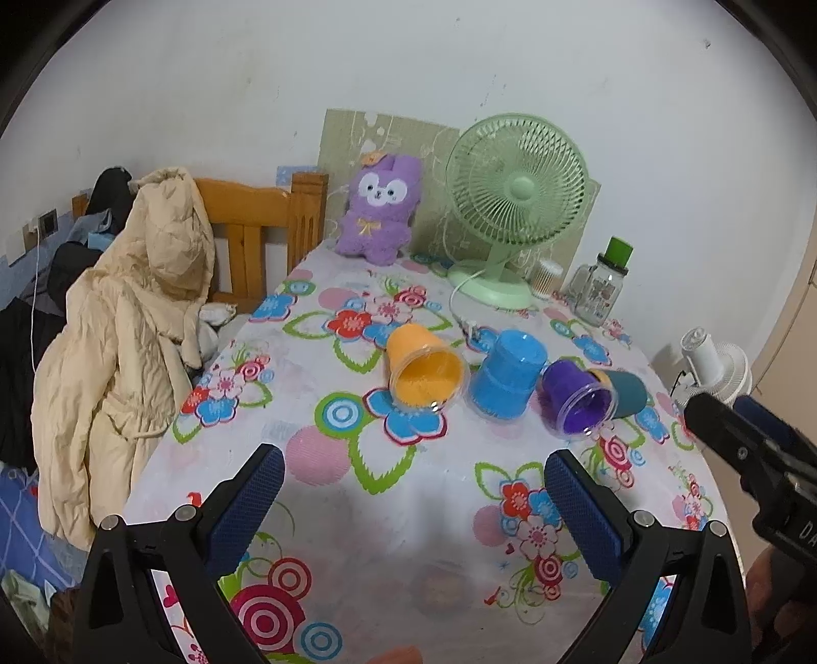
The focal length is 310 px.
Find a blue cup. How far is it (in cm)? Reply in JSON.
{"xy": [506, 374], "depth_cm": 28.8}
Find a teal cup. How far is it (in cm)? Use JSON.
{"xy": [628, 391], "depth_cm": 32.9}
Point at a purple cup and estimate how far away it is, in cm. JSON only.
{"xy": [577, 397], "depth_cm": 28.1}
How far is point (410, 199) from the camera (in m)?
0.52
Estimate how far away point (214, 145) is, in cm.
48.9
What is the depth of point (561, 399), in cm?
30.4
